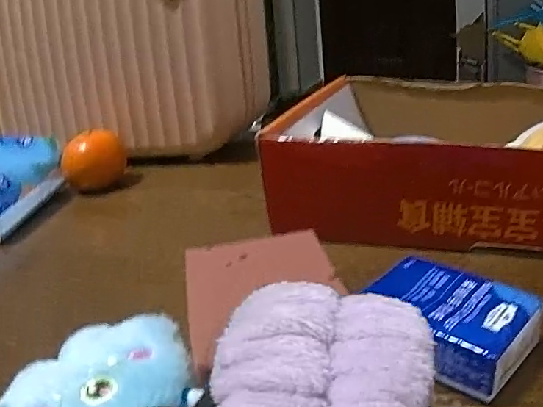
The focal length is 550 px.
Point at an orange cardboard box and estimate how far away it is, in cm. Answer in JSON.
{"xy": [513, 200], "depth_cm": 30.2}
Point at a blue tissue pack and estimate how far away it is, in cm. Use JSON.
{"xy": [458, 318], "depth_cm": 22.5}
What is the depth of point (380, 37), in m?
4.507
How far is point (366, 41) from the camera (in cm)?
456.2
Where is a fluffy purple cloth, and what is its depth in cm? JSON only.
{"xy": [322, 384], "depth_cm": 11.0}
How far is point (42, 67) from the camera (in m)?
0.510
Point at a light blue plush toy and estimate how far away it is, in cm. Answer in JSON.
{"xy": [95, 377], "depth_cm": 18.6}
